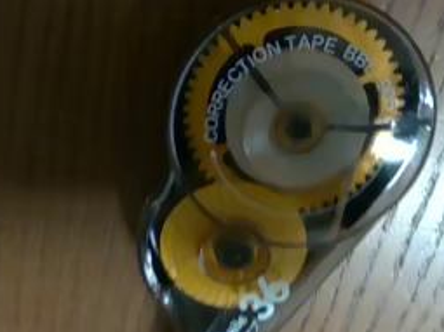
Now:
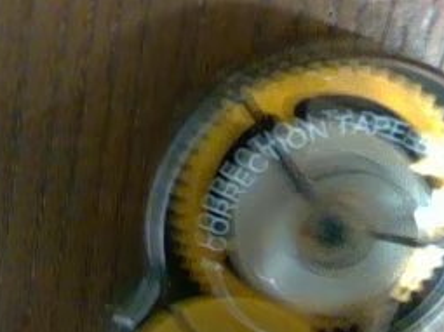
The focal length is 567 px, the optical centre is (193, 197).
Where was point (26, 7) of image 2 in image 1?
out of view
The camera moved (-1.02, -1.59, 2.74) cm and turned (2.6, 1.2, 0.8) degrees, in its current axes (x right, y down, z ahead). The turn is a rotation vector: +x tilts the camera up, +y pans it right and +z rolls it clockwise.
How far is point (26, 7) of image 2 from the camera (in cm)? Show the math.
Match in image 1: out of view, so can't triangulate
Depth by eye ≈ 7.5 cm
